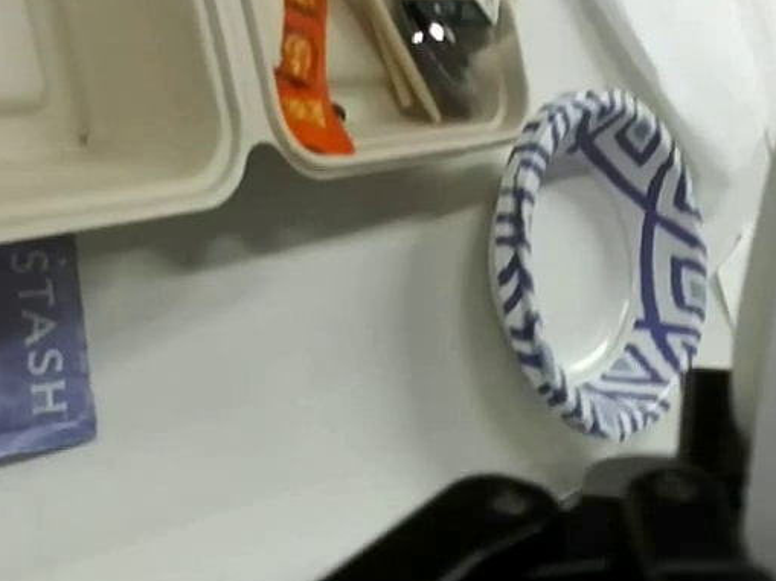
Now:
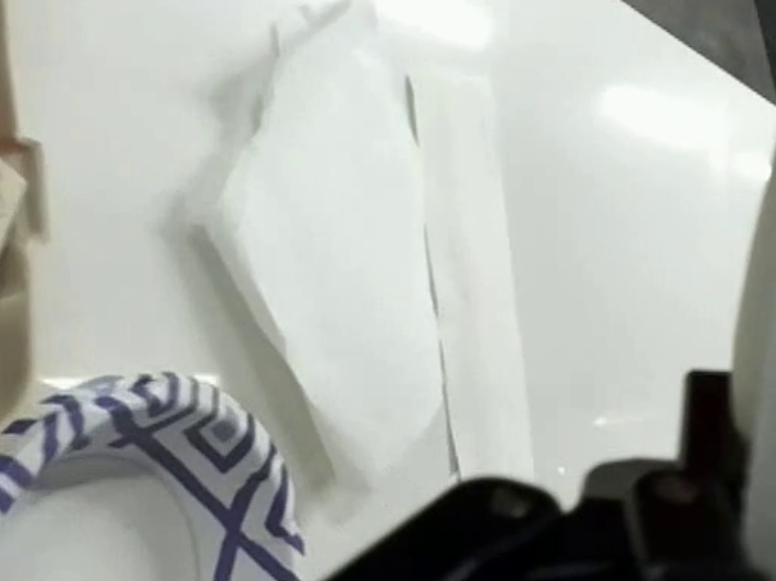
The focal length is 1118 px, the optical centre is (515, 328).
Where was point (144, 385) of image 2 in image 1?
[593, 95]
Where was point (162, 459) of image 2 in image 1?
[597, 161]
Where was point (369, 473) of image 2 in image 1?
[727, 172]
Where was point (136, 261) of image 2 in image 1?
[550, 20]
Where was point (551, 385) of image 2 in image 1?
out of view
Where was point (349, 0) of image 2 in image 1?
out of view
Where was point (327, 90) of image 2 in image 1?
out of view
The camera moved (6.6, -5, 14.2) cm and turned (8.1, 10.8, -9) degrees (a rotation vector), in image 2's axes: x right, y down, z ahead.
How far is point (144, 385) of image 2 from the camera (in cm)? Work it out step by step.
Match in image 1: (593, 95)
Lens distortion: small
With the camera's turn undone = (593, 95) rotated by (-8.1, -10.8, 9) degrees = (405, 254)
Disparity in x = 405 - 144 = 261 px
Pixels from centre = 405 - 515 = -110 px
Depth = (focal length * move right - pixels from centre * move ahead) / disparity = (1118 * 6.6 - (-110) * 14.2) / 261 = (7378.8 - (-1562)) / 261 = 8940.8 / 261 = 34.3 cm
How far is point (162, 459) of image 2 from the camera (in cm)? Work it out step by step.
Match in image 1: (597, 161)
Lens distortion: small
With the camera's turn undone = (597, 161) rotated by (-8.1, -10.8, 9) degrees = (399, 318)
Disparity in x = 399 - 162 = 237 px
Pixels from centre = 399 - 515 = -116 px
Depth = (focal length * move right - pixels from centre * move ahead) / disparity = (1118 * 6.6 - (-116) * 14.2) / 237 = (7378.8 - (-1647.2)) / 237 = 9026 / 237 = 38.1 cm
